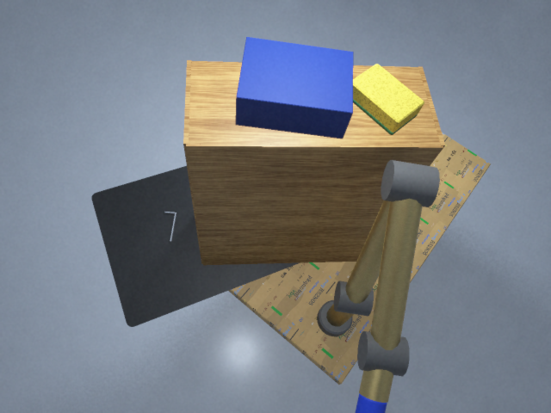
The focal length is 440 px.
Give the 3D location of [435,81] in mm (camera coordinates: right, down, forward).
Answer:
(904, -709, 2470)

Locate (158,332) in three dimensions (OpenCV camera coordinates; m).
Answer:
(-0.454, 0.491, 1.697)

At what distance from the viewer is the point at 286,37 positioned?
251.6 centimetres

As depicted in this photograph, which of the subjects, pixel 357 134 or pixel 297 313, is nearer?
pixel 357 134

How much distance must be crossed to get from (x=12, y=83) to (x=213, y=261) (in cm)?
176.7

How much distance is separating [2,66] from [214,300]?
164.4 cm

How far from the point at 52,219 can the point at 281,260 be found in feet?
4.073

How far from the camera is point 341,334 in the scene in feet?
3.363

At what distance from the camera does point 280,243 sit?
1000 millimetres

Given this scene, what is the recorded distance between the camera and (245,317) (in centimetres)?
175.7

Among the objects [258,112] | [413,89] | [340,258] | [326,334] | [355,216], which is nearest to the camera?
[258,112]

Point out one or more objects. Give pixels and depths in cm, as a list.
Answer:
- sponge [385,99]: 67.4 cm

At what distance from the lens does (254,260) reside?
1.085m

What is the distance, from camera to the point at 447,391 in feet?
5.583

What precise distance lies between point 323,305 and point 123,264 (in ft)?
1.638

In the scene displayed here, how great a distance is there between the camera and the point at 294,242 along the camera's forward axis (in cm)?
99.6

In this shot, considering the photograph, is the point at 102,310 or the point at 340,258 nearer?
the point at 340,258

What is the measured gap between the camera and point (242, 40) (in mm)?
2472
